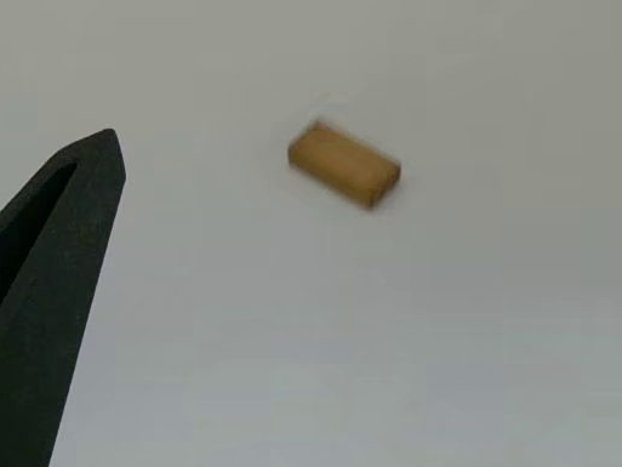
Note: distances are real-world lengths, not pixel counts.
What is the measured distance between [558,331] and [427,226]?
84 mm

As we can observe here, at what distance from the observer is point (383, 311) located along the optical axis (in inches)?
14.71

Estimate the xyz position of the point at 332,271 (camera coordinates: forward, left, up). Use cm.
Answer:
(38.8, -1.1, -1.8)

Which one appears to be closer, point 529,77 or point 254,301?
point 254,301

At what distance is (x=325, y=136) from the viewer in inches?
16.75

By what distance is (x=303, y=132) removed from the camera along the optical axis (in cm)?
44.7

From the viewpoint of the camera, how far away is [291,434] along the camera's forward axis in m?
0.339

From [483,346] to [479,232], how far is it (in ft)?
0.216

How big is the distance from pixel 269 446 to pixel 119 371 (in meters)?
0.078

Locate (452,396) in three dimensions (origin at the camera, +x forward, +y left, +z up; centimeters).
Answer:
(34.6, -6.3, -7.1)

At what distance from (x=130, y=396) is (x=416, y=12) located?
30.9 centimetres

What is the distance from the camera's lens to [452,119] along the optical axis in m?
0.449

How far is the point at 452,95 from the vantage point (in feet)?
1.515

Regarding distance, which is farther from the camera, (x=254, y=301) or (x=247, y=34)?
(x=247, y=34)

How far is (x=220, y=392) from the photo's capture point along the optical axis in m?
0.352

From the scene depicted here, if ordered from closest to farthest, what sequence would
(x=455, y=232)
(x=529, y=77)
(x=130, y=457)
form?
(x=130, y=457) → (x=455, y=232) → (x=529, y=77)

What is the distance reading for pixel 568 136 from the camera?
0.437 metres

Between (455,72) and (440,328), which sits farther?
(455,72)

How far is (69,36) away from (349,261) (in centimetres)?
25.4

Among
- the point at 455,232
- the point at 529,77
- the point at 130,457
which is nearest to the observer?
the point at 130,457

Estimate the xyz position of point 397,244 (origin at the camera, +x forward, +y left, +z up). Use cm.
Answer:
(39.7, -4.4, -0.5)

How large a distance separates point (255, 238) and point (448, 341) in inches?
4.35

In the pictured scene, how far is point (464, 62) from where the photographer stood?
480 millimetres
